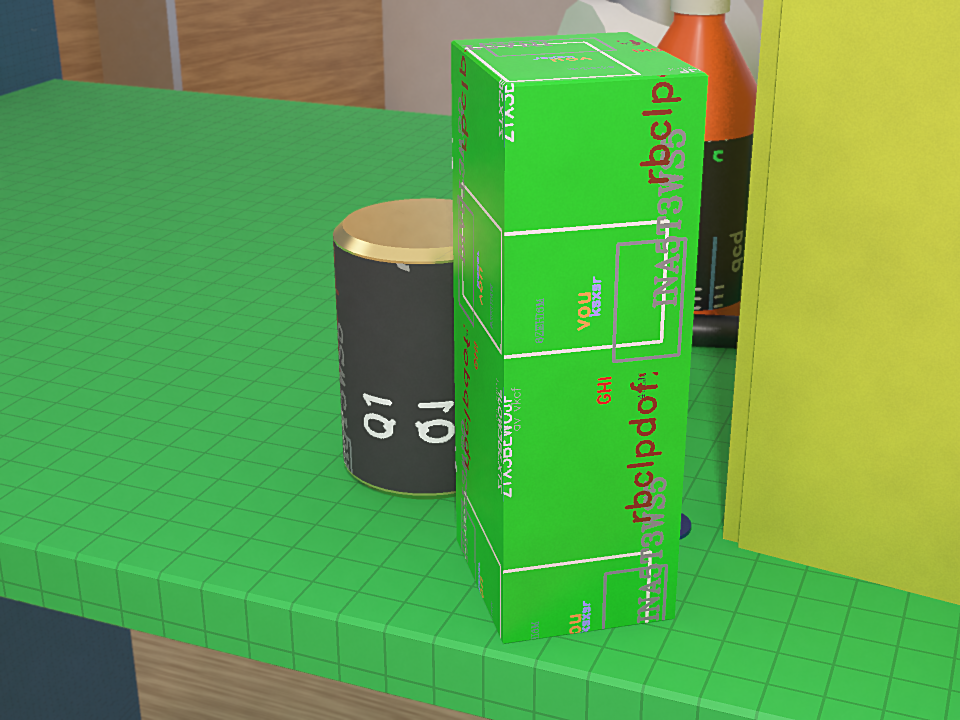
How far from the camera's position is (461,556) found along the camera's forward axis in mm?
537

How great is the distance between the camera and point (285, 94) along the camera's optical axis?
428.3 cm

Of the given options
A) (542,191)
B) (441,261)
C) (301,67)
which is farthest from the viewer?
(301,67)

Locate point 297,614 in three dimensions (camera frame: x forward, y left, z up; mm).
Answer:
(507, 66, -93)

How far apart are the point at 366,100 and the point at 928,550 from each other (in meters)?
4.137

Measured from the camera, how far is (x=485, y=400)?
0.472 metres

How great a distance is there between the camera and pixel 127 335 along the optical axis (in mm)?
744

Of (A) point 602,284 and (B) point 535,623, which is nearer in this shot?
(A) point 602,284

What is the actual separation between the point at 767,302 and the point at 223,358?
32.0 cm

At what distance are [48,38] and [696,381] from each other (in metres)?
0.881

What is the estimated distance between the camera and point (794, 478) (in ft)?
1.706

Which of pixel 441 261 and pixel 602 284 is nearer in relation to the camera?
pixel 602 284

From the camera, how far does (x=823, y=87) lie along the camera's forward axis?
46.3cm

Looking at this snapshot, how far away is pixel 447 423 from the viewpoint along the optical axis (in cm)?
56.1

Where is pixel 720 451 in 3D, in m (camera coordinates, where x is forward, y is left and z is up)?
(0.618, -0.107, -0.041)

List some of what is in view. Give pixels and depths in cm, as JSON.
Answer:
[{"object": "can", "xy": [397, 346], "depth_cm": 54.8}]

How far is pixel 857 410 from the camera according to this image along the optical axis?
0.498m

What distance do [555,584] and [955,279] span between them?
6.67 inches
